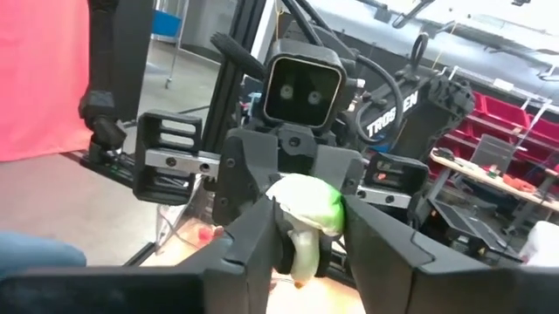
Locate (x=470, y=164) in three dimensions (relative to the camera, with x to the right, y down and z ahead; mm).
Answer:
(2130, 64, 3181)

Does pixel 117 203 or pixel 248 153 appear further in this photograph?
pixel 117 203

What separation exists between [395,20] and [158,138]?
4866mm

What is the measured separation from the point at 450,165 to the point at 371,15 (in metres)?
2.66

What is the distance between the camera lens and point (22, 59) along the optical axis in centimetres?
163.9

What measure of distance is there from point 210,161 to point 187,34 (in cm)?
507.1

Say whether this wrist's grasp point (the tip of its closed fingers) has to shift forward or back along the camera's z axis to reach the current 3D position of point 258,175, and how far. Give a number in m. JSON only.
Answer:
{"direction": "forward", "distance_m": 0.039}

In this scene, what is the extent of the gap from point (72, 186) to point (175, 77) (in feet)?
10.15

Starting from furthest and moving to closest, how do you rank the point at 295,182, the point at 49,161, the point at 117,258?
the point at 49,161 > the point at 117,258 > the point at 295,182

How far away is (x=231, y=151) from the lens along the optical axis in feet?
0.52

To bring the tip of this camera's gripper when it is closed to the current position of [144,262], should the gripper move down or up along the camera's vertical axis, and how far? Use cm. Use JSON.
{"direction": "down", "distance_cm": 14.9}

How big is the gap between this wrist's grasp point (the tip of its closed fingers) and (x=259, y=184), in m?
0.04

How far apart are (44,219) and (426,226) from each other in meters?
2.59

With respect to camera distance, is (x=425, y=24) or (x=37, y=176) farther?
(x=425, y=24)

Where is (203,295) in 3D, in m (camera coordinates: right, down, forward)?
(-0.010, 0.018, 0.036)

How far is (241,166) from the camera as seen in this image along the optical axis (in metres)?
0.16

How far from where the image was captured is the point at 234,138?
0.16 m

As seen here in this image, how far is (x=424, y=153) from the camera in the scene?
45.0 centimetres

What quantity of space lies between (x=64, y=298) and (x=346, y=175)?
0.14m

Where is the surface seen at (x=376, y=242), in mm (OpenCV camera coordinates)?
(24, 22, 73)

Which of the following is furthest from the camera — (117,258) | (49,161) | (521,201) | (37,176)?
(521,201)

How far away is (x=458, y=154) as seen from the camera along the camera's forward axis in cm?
354.0

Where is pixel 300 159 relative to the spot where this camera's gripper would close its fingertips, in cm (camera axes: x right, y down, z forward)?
(0.1, -1.8, 7.7)

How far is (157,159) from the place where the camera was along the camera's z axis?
17.2 centimetres

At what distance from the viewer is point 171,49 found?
453.4 centimetres

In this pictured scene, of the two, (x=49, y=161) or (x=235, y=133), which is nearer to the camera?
(x=235, y=133)

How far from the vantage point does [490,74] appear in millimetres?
3812
